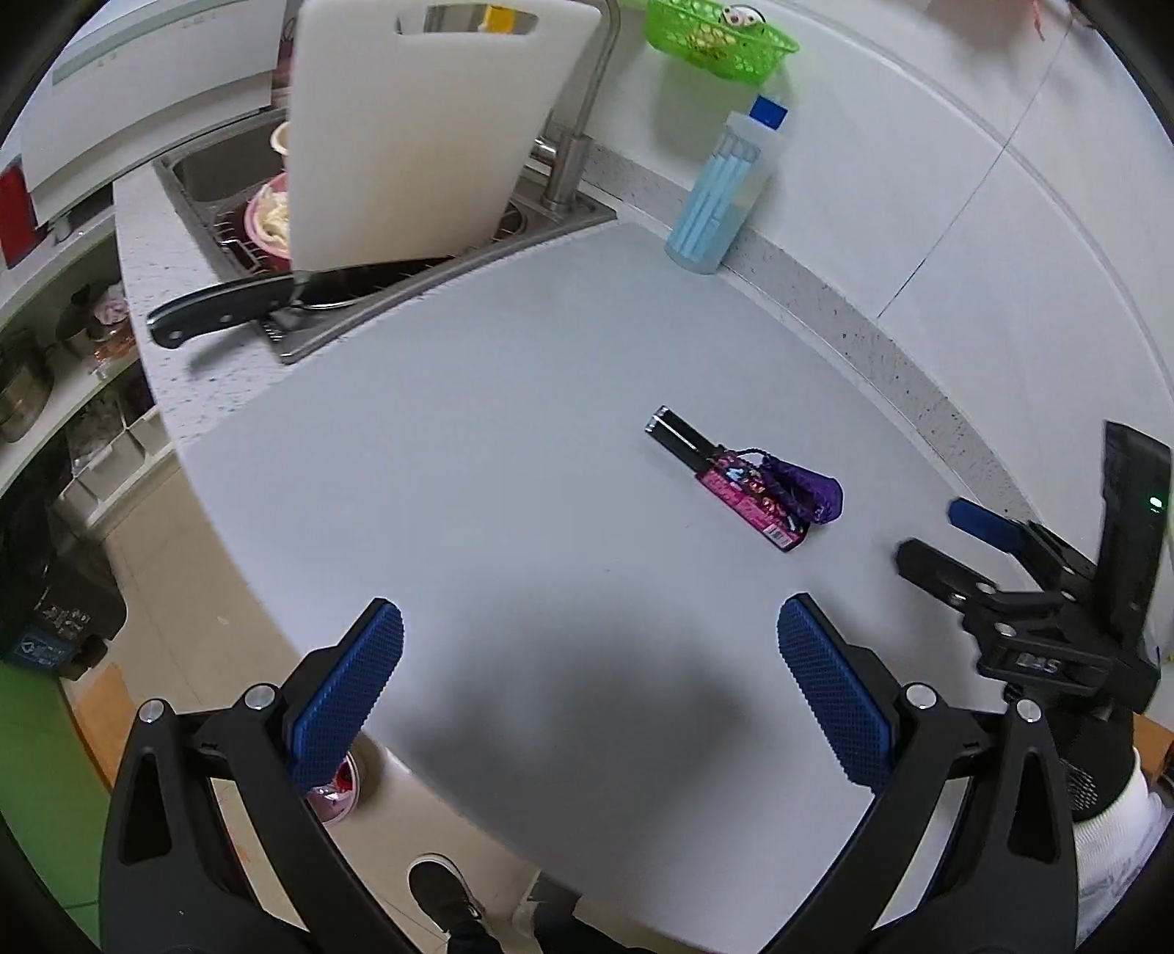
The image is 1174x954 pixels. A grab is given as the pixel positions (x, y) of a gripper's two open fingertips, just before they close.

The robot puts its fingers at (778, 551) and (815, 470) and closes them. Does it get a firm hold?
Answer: Yes

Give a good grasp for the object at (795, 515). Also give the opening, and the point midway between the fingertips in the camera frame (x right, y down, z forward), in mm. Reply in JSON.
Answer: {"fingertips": [[741, 524], [748, 454]], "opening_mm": 59, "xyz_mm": [106, 8, 286]}

